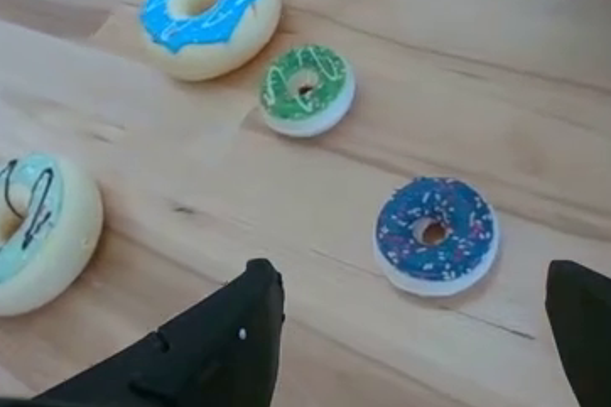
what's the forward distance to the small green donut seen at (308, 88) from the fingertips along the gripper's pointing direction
171 mm
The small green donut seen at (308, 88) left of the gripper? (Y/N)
Y
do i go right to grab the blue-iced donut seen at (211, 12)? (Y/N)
N
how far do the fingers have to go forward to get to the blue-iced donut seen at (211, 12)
215 mm
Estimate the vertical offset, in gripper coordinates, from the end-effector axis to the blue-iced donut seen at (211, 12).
up 40 mm
